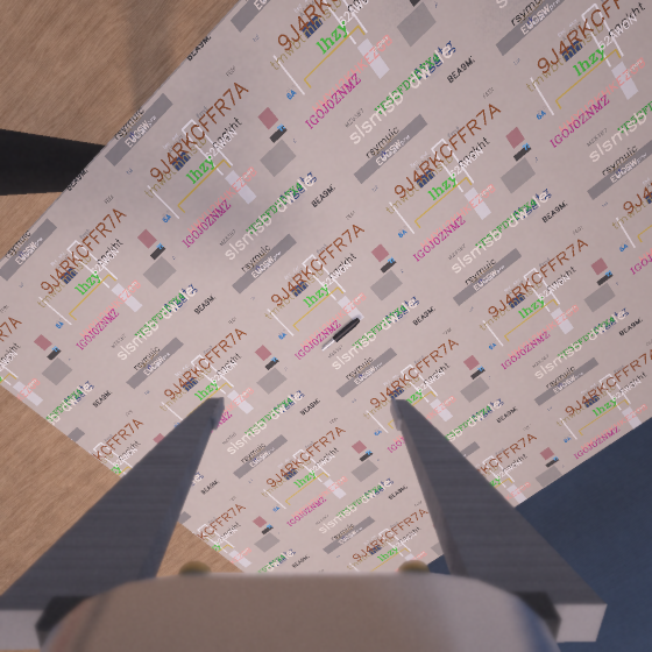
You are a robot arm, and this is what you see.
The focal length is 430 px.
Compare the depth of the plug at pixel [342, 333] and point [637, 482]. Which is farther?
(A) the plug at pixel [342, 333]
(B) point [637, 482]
B
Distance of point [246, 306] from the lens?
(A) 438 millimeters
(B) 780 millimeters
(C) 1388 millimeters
A
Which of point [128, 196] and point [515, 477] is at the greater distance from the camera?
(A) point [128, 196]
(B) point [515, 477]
B
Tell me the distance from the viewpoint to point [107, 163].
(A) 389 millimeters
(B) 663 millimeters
A
